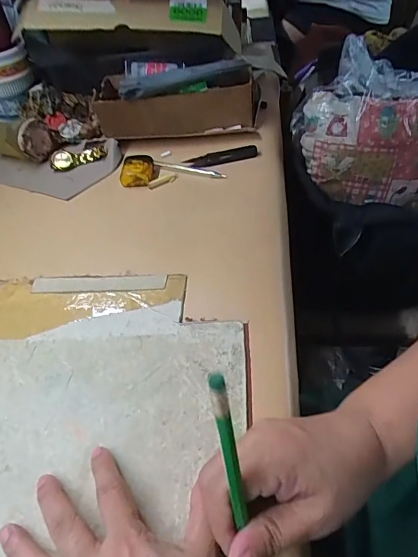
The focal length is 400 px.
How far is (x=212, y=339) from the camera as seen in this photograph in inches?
13.45

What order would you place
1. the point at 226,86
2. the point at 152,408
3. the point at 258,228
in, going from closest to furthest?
the point at 152,408 → the point at 258,228 → the point at 226,86

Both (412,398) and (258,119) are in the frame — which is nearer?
(412,398)

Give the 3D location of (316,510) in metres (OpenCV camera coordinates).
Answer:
(0.055, 0.118, 0.206)

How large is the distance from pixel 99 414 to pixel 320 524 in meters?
0.177

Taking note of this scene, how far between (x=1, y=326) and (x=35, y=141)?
11.60 inches

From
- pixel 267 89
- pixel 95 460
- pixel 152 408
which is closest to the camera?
pixel 95 460

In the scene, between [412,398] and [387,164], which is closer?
[412,398]

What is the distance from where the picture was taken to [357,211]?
21.55 inches

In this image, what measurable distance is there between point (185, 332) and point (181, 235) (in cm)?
15.9

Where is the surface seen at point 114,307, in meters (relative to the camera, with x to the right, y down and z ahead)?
(-0.088, 0.027, 0.376)

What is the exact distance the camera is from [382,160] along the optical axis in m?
0.525

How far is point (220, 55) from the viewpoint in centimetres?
56.6

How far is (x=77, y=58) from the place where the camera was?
60.9 cm

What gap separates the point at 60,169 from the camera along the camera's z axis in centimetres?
55.3

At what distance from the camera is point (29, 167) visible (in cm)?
56.8

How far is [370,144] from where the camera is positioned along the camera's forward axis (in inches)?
20.13

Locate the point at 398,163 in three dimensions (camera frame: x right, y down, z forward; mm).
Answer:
(246, -149, 524)

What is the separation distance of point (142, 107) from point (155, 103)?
0.069 ft

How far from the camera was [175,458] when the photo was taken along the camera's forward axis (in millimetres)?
282

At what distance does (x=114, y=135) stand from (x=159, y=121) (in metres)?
0.071

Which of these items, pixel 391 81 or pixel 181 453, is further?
pixel 391 81

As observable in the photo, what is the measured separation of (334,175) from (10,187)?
439 millimetres
